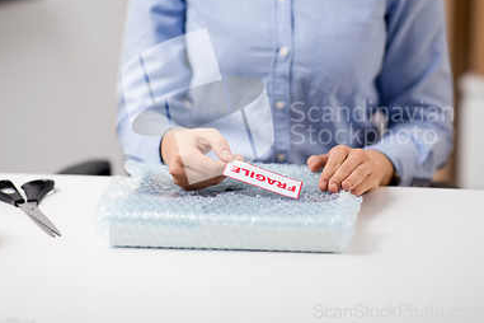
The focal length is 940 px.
dist the bubble wrap @ (x=224, y=213) to the shirt sleeve @ (x=416, y=64): 0.48 m
farther from camera (the shirt sleeve @ (x=416, y=64) vs the black scissors @ (x=31, y=201)): the shirt sleeve
the shirt button placket @ (x=282, y=36) depth beyond point (x=109, y=246): 0.28 m
lens-to-bubble wrap @ (x=224, y=213) distance: 1.16 m
